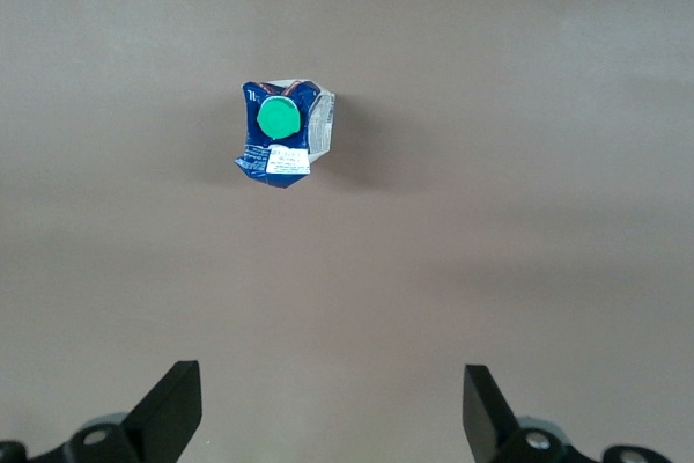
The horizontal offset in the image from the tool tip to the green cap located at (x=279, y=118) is 5.6 centimetres left.
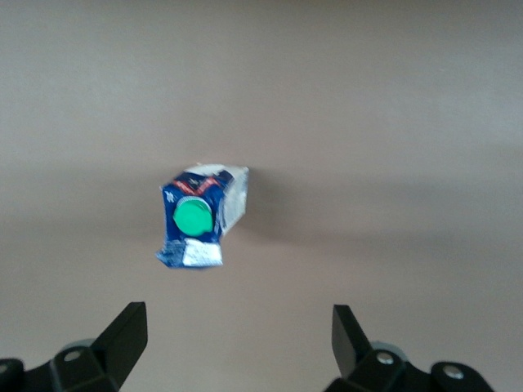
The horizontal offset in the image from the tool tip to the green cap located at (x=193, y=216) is 4.9 centimetres left.
